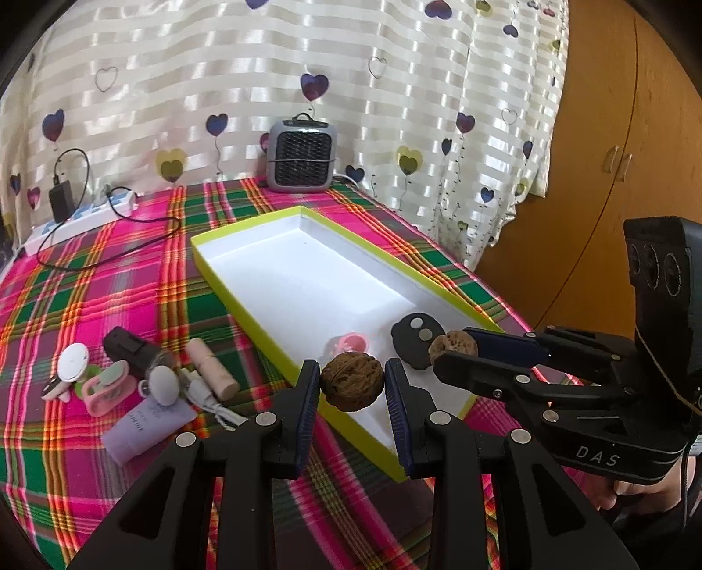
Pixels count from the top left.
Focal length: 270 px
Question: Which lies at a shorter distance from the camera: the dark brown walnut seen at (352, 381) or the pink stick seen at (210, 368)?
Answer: The dark brown walnut

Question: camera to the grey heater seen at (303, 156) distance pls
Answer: Roughly 16.1 in

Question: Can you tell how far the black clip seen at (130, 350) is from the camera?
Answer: Roughly 5.6 in

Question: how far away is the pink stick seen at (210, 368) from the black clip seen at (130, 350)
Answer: Roughly 2.6 in

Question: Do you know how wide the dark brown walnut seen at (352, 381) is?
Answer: Roughly 1.1 in

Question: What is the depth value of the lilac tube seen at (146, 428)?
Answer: Roughly 4.5 in

